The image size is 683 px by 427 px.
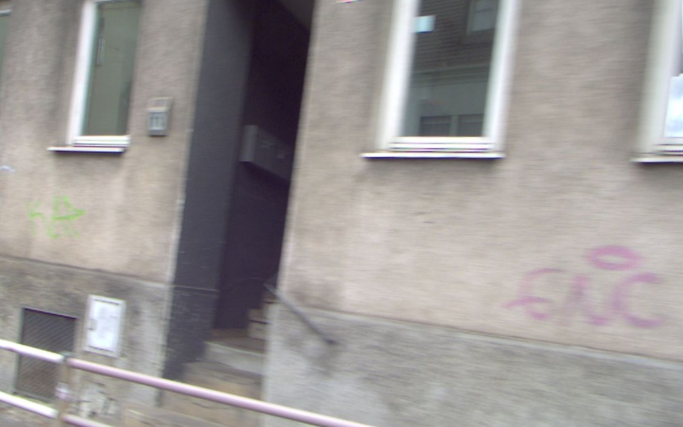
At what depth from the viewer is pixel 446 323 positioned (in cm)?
413

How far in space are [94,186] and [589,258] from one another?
3.80 metres

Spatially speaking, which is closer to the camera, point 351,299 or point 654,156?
point 654,156

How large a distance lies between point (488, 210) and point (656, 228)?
87cm

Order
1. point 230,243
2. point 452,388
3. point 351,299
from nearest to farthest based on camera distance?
point 452,388
point 351,299
point 230,243

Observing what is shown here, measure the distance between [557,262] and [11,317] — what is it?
14.6 feet

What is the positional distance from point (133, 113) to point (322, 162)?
5.97 ft

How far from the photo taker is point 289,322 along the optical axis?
4.49m

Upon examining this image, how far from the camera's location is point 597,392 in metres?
3.74

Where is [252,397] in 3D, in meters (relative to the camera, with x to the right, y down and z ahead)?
(-0.68, 1.34, 4.89)

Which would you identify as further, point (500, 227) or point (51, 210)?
point (51, 210)

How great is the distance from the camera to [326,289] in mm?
4447

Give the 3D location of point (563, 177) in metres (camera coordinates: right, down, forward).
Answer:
(1.24, -0.18, 4.01)

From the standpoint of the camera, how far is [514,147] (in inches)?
163

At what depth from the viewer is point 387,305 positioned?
14.0 feet

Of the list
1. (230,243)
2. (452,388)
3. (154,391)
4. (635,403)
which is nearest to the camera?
(635,403)

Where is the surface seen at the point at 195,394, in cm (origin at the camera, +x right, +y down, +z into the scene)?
(-113, 135, 492)

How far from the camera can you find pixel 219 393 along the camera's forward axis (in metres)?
5.00

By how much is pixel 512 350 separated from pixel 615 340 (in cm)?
52

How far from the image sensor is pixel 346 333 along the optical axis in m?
4.32

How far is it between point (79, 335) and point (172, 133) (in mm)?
1770

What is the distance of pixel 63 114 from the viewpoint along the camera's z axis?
227 inches
